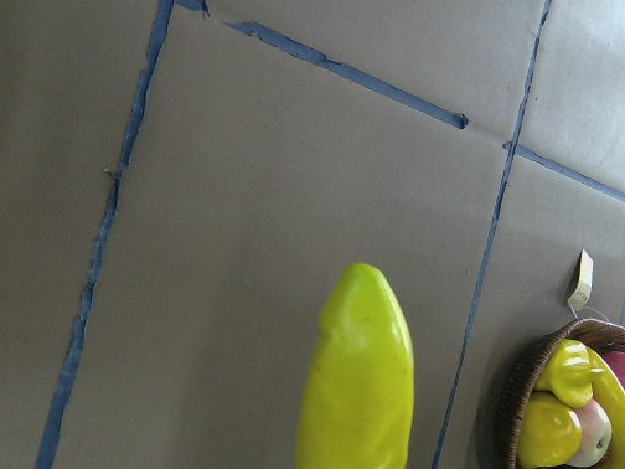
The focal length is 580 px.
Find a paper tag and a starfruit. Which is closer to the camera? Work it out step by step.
Paper tag: pixel (577, 300), depth ≈ 71.5 cm
Starfruit: pixel (569, 372), depth ≈ 60.8 cm
Depths: 60.8 < 71.5
Answer: starfruit
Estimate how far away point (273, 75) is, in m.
0.384
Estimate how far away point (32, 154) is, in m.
0.295
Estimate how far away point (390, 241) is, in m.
0.486
